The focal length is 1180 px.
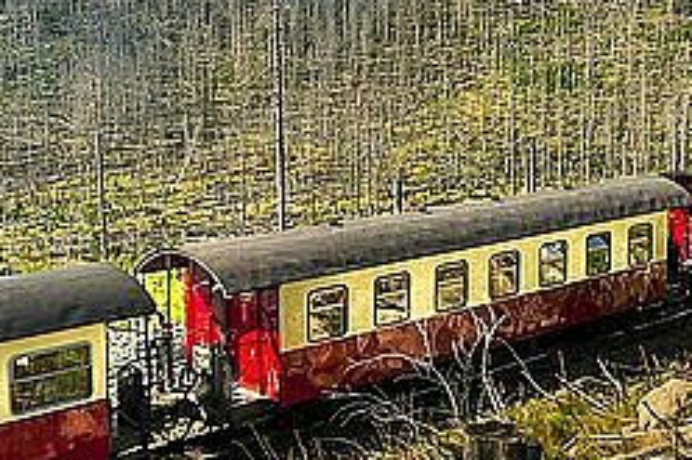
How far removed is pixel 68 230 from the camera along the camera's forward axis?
142 feet

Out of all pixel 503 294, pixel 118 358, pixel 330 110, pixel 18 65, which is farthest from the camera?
pixel 18 65

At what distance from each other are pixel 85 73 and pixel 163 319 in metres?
55.9

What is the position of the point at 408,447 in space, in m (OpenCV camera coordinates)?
(0.68, 2.30, 12.57)

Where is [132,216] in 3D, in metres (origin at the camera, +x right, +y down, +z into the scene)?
(-7.82, -0.54, 45.41)

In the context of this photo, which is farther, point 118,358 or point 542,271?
point 542,271

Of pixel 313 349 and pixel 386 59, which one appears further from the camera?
pixel 386 59

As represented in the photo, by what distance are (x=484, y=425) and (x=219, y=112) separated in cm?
5444

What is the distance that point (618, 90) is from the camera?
212 feet

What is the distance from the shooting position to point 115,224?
43918 millimetres

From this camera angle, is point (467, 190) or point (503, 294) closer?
point (503, 294)

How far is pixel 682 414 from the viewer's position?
11386 mm

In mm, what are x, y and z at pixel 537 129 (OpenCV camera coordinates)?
(9350, -4917, 57040)

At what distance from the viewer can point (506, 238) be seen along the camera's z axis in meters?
16.5

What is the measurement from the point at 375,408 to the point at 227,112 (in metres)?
50.4

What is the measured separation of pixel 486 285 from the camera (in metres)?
16.4

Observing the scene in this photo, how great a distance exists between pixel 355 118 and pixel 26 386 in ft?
151

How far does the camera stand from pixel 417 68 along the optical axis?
231 ft

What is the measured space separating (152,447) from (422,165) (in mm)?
39312

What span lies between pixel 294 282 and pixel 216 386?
1.52 meters

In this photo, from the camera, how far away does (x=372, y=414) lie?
1449cm

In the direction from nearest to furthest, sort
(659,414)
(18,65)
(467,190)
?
(659,414) → (467,190) → (18,65)

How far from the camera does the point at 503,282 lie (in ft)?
54.6
